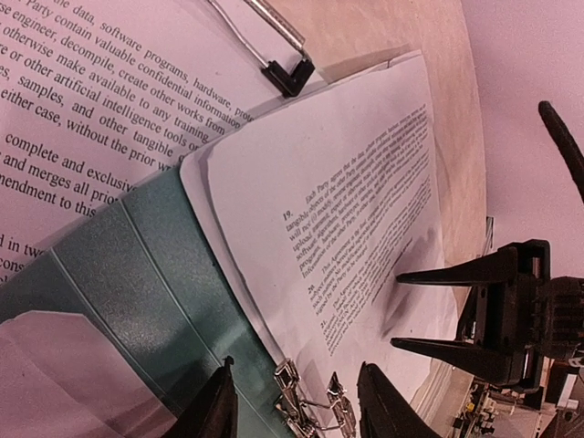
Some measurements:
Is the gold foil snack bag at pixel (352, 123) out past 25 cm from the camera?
Not found

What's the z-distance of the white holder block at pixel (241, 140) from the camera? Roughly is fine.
Not in view

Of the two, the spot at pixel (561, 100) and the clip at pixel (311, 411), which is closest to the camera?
The clip at pixel (311, 411)

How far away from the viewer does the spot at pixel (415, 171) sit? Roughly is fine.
About 21 cm

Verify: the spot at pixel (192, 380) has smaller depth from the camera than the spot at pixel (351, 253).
Yes

